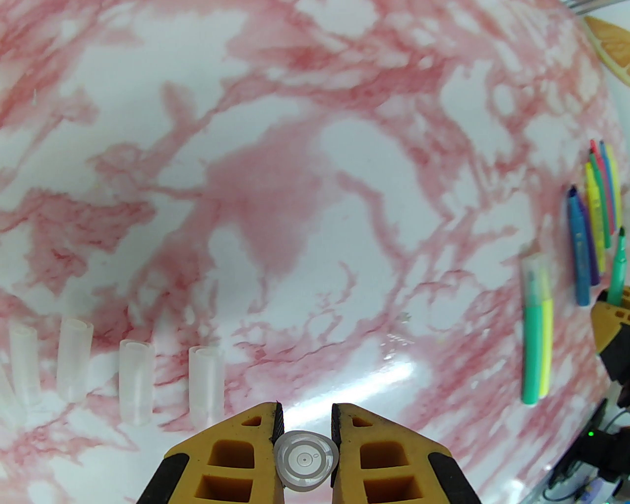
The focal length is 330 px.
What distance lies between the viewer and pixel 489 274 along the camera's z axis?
188 millimetres

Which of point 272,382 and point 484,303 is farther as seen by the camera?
point 484,303

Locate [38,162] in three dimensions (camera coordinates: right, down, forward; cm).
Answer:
(-11.9, -4.1, 10.4)

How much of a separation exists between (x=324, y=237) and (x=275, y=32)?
10.6 cm

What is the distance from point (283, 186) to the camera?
14.3 cm

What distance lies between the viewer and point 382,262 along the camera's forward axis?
16.0cm

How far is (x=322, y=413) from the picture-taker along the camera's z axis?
0.15 m

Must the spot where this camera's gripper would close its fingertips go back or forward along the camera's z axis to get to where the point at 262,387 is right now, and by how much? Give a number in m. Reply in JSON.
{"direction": "forward", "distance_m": 0.051}

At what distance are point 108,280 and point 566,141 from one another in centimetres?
37.6

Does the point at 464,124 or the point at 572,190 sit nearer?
the point at 464,124

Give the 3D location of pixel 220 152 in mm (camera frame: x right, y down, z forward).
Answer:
(-36, -43, 133)

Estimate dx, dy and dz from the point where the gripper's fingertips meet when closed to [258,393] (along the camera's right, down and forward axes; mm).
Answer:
(-17, 18, 51)

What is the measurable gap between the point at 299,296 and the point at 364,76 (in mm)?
116

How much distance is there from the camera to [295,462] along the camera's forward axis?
64mm

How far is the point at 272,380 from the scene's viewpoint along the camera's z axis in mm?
144

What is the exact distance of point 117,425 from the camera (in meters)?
0.12

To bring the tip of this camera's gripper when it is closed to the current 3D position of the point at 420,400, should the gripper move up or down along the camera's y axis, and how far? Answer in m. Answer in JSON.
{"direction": "down", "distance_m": 0.041}

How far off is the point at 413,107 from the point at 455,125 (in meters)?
0.03

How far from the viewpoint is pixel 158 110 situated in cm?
12.3

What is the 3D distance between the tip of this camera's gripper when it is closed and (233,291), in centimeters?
6.0

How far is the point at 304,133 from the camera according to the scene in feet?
0.47

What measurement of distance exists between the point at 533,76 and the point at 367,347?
0.913 feet

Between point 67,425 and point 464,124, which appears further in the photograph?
point 464,124

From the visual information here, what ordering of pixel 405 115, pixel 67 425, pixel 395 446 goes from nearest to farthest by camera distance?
pixel 395 446 < pixel 67 425 < pixel 405 115

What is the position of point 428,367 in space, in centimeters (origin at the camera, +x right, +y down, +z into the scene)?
(7.0, 6.5, 17.4)

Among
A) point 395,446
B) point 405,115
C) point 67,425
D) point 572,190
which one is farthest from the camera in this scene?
point 572,190

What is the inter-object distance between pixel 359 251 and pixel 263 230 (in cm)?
4.6
